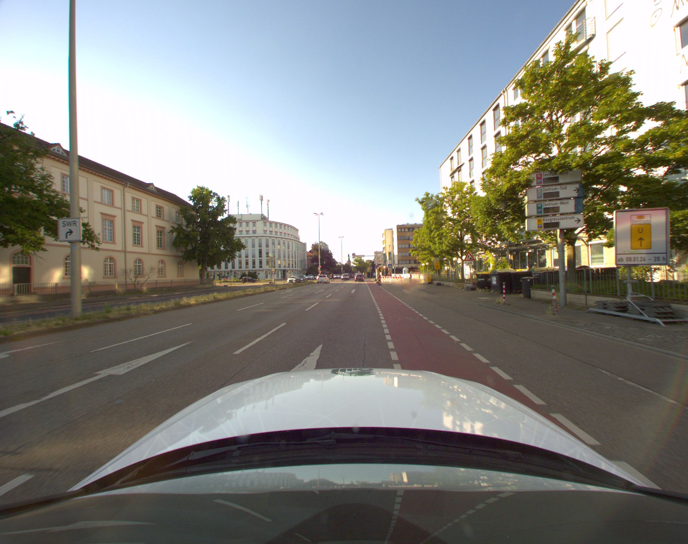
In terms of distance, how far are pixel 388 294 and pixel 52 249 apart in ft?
98.8

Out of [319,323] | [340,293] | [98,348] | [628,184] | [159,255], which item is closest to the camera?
[98,348]

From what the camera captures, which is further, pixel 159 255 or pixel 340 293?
pixel 159 255

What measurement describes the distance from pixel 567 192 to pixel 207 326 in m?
13.5

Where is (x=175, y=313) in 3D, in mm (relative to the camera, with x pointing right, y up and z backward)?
(-7212, -1772, -10735)

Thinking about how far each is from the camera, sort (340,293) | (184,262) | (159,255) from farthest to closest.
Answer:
(184,262), (159,255), (340,293)

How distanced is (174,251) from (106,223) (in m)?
10.1

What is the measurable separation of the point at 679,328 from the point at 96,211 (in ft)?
135

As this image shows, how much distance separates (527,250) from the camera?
22624mm

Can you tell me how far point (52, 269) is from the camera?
910 inches

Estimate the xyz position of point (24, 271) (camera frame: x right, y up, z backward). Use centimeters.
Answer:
(-2690, -12, -2138)

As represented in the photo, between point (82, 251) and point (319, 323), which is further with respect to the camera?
point (82, 251)

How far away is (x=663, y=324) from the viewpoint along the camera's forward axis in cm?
636

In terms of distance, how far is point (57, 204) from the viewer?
796 inches

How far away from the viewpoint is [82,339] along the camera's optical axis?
6.44m

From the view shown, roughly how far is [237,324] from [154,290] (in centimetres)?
2787

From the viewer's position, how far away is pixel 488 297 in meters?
14.6

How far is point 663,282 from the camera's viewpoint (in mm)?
10933

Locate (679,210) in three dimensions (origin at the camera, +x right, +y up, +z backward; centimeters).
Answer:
(1223, 220, -953)

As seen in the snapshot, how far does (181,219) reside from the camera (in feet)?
130

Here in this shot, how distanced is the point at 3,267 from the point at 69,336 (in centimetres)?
2355

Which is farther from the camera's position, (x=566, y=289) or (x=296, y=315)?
(x=566, y=289)

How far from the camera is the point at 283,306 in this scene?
12428 millimetres
